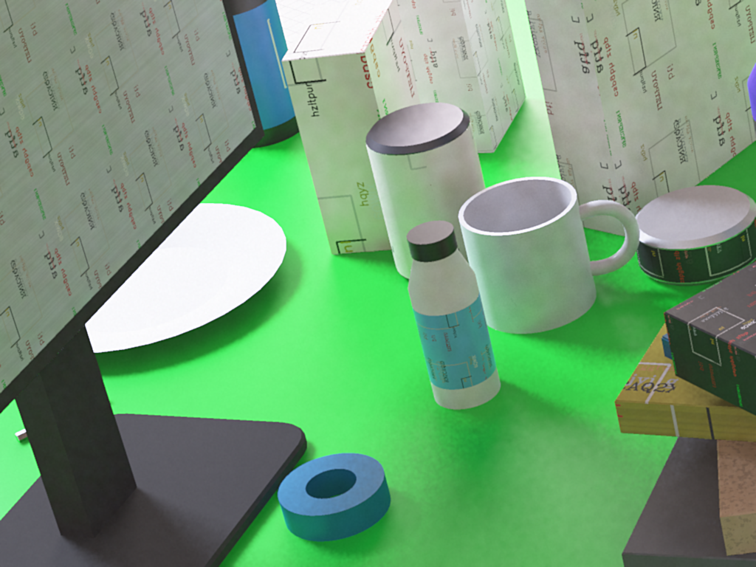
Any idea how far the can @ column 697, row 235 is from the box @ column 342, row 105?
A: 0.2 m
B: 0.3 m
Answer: B
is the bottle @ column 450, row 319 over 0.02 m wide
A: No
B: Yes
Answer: B
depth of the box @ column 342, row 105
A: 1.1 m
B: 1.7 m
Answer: B
